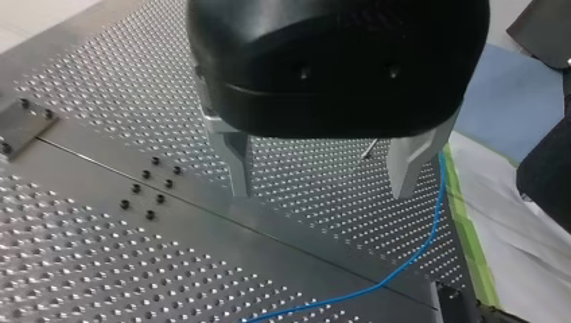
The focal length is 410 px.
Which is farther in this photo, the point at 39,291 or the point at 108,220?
the point at 108,220

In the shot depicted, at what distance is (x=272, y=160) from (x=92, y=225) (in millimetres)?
307

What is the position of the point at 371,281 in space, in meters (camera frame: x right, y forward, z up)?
(0.113, 0.571, -0.150)

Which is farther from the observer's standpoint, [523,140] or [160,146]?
[523,140]

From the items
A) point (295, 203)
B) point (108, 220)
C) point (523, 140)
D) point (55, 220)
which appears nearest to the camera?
point (55, 220)

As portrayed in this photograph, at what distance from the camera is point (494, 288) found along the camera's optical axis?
69.4cm

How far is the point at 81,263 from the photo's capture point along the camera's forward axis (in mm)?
403

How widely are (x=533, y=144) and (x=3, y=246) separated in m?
1.44

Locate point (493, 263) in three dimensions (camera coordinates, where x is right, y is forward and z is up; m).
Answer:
(0.373, 0.754, -0.163)

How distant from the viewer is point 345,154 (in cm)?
79.6

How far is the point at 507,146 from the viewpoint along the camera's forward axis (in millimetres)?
1320

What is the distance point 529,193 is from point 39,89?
1.15 m

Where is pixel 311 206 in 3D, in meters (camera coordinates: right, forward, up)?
(0.033, 0.630, -0.050)

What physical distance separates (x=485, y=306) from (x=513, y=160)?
75.6 cm

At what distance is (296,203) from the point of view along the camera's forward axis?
0.62 m

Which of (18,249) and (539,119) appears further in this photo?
(539,119)

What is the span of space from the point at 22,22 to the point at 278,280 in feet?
1.89

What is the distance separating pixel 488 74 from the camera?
1.46 metres

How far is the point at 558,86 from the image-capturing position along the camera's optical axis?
4.854 ft

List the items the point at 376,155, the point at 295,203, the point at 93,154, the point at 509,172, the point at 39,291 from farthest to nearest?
the point at 509,172 → the point at 376,155 → the point at 295,203 → the point at 93,154 → the point at 39,291

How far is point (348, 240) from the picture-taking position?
61.2 cm

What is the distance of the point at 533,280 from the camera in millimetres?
780

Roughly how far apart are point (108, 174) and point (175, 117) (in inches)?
6.74
